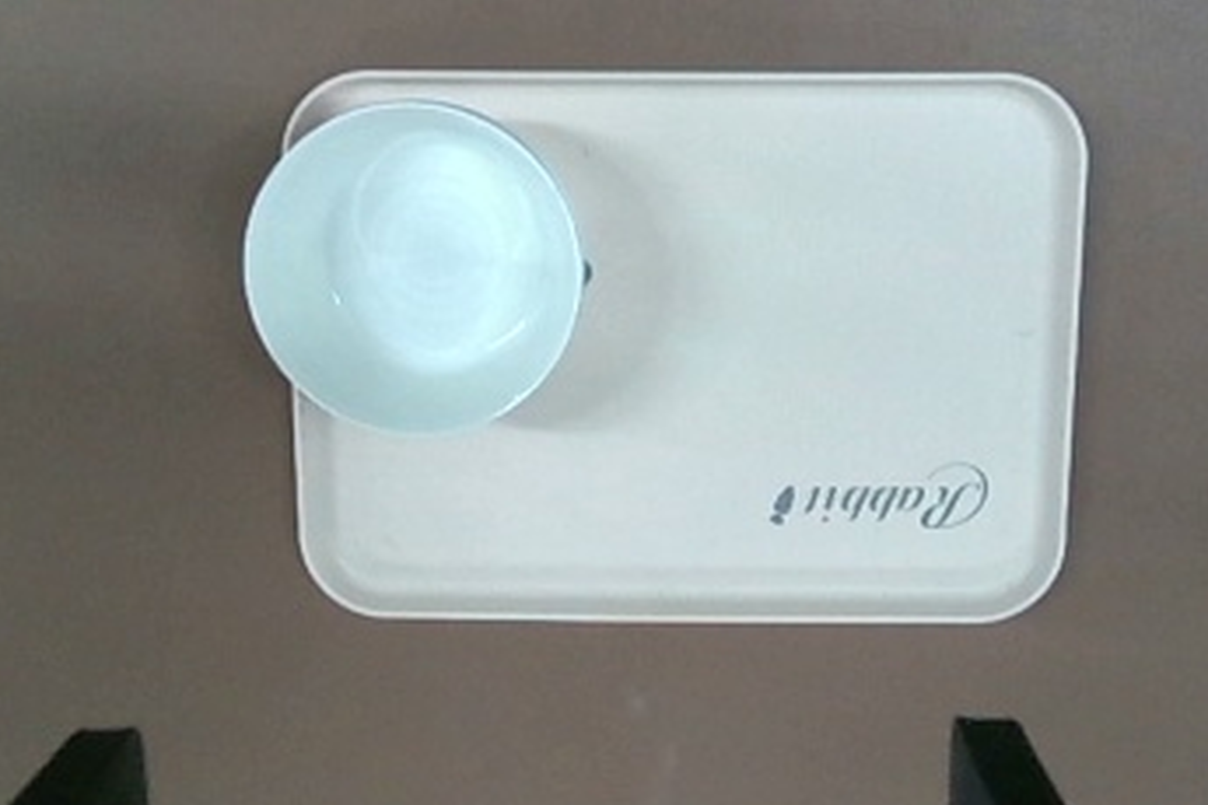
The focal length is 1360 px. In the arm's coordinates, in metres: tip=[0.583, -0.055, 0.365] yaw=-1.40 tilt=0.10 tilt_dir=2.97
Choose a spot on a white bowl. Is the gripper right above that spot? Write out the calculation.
White bowl: at (407, 253)
Going straight down, the gripper lands at: (646, 224)
Gap right in the image ≈ -0.089 m
Gap up in the image ≈ -0.007 m
Image right, in the arm's axes = (cos(yaw), sin(yaw)) = (cos(-1.40), sin(-1.40)) = (0.170, -0.985)
Image up, in the arm's axes = (-sin(yaw), cos(yaw)) = (0.985, 0.170)
Move = gap right × image right + gap up × image up = -0.089 × (0.170, -0.985) + (-0.007) × (0.985, 0.170) = (-0.022, 0.086) m
Goal = tip + move = (0.583, -0.055) + (-0.022, 0.086) = (0.561, 0.031) m
Distance to move = √((-0.022)² + 0.086²) = 0.089 m
Lined up (within 0.02 m)? 0.089 ≥ 0.02, so no
